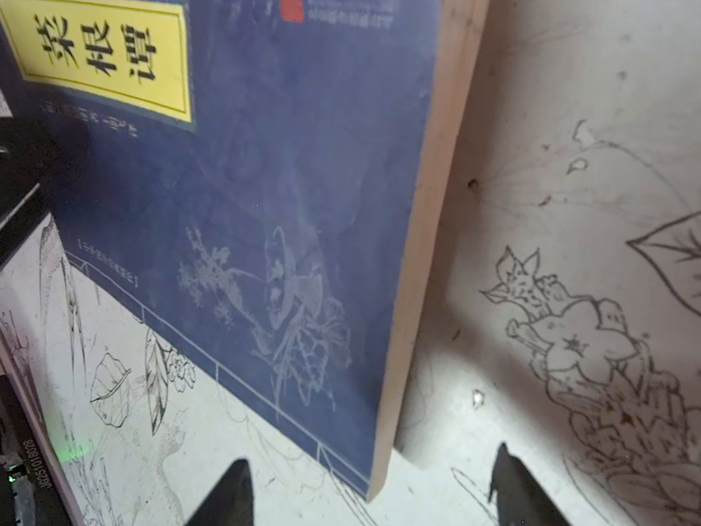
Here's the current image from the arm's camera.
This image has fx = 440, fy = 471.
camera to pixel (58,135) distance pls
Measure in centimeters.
~18.2 cm
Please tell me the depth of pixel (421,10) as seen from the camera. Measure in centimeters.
~8.0 cm
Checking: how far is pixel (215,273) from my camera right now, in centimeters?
~14.9 cm
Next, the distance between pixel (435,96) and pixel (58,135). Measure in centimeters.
~16.6 cm
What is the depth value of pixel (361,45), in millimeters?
~90 mm
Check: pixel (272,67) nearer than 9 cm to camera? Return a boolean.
False
